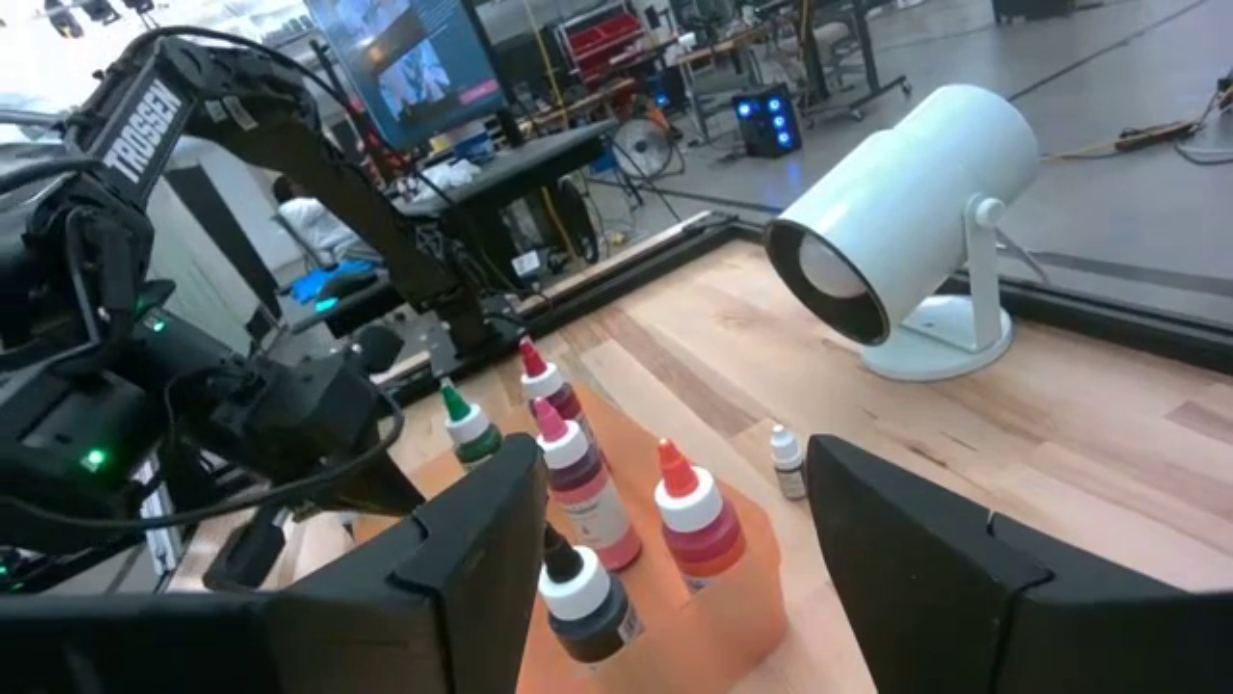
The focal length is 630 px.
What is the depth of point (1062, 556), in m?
0.064
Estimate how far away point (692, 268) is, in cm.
80.0
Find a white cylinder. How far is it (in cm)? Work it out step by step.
Location: (883, 209)
Edge pixels: (855, 149), (963, 261)
Apparent size = √((963 - 855)² + (261 - 149)²) = 156 px
Actual size ≈ 9.9 cm
Distance = focal length × actual size / apparent size = 630 × 9.9 / 156 = 40.0 cm
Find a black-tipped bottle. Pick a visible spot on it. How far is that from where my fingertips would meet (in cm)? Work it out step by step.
Where the fingertips would meet: pixel (679, 458), depth ≈ 10.9 cm
Black-tipped bottle: pixel (592, 617), depth ≈ 25.3 cm
Forward = object depth - fingertip depth = 25.3 - 10.9 = 14.4 cm
Right of the fingertips ≈ -2.1 cm
Down from the fingertips ≈ 8.9 cm
Distance = √(forward² + right² + down²) = √(14.4² + (-2.1)² + 8.9²) = 17.1 cm
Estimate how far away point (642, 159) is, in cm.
437.2
